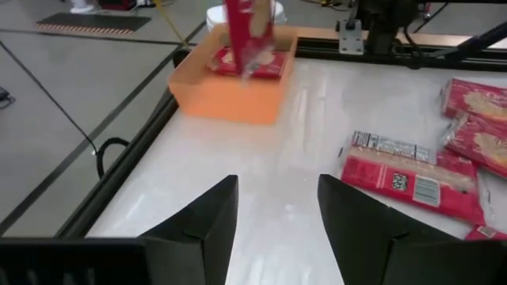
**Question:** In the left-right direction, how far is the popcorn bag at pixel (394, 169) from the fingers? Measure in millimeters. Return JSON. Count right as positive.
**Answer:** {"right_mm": 171}

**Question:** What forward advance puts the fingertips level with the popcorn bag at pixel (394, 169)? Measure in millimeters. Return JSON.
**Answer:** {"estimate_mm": 206}

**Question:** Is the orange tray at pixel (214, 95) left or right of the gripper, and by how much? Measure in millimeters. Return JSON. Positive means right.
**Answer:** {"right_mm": -76}

